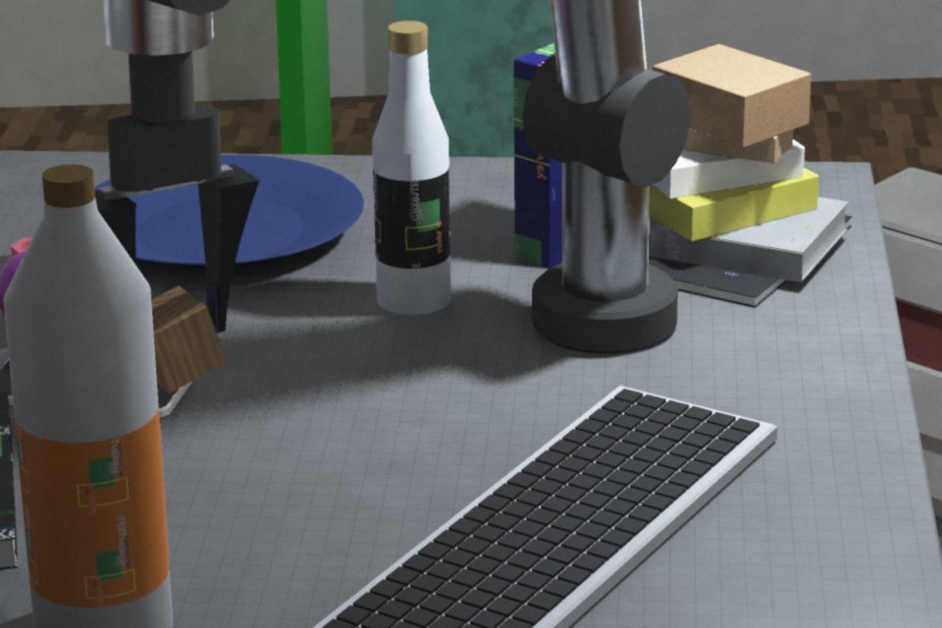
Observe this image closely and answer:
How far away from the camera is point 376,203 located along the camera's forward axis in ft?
6.974

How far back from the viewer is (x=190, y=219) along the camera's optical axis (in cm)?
232.2

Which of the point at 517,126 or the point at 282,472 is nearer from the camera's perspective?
the point at 282,472

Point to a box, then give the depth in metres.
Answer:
(741, 94), 2.134 metres

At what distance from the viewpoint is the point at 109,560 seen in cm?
164.8

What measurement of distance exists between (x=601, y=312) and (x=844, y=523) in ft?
1.034

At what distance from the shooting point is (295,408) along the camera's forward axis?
199.6 cm

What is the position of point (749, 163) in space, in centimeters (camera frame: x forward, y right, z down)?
(220.0, 22.8, -12.3)

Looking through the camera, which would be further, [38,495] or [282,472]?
[282,472]

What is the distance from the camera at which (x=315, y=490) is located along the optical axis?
6.166ft

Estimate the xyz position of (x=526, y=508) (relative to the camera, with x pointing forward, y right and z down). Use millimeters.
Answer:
(1816, 38, 132)

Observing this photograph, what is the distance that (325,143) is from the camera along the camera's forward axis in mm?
4744

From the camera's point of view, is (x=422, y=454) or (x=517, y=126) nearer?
(x=422, y=454)

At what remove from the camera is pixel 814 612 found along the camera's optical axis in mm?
1721

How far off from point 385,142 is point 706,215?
0.908ft

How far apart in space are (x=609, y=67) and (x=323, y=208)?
0.413 m

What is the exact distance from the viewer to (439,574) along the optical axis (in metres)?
1.737

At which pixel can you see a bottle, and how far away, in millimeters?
[87,420], 1606 millimeters

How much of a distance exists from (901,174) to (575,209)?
1.487 m
